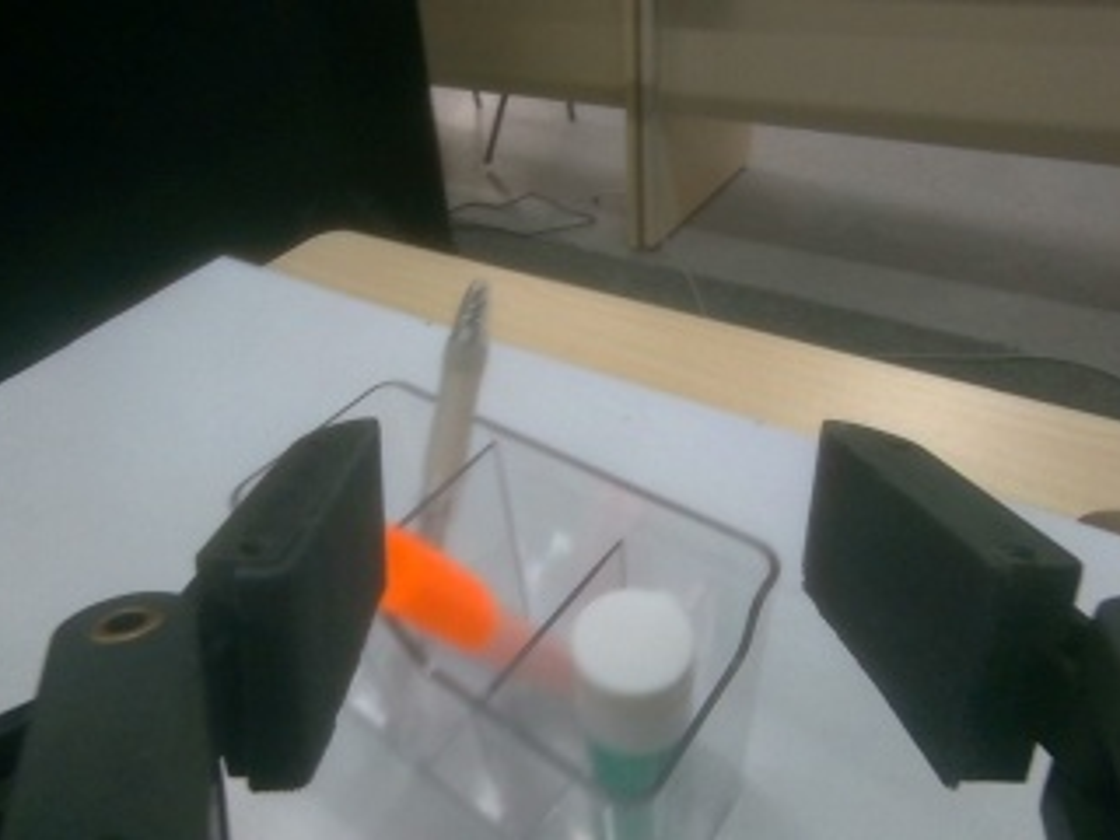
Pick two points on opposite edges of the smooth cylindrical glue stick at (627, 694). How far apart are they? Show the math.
True span ≈ 2.3 cm
Edge pixels: (575, 694), (687, 694)
Apparent span = 687 − 575 = 112 px
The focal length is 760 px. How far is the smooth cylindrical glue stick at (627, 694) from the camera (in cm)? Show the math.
Depth = focal length × true span ÷ apparent span = 760 × 2.3 ÷ 112 = 15.6 cm
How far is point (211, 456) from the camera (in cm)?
37.5
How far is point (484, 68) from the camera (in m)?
1.804
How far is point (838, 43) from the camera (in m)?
1.376
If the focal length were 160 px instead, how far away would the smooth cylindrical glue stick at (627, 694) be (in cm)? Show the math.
Depth = focal length × true span ÷ apparent span = 160 × 2.3 ÷ 112 = 3.3 cm
